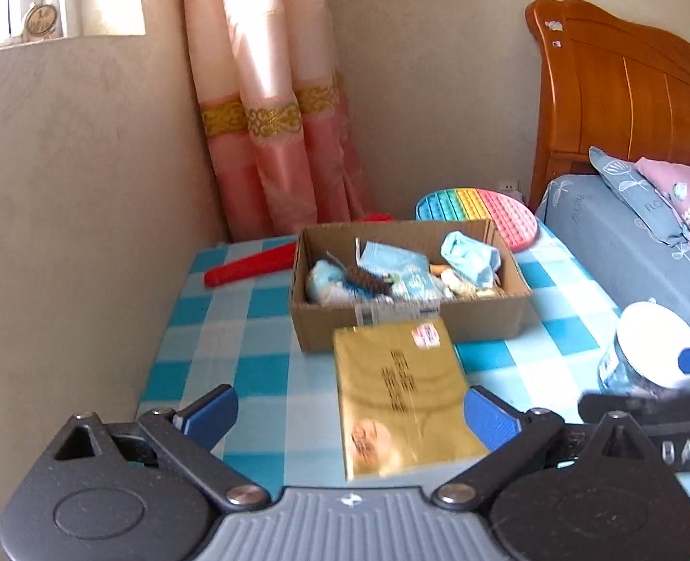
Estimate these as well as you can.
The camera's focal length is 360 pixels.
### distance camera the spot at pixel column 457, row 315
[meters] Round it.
0.32 m

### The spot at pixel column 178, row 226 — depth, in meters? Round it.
0.48 m

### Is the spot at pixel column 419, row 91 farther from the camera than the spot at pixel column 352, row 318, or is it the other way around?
the spot at pixel column 419, row 91

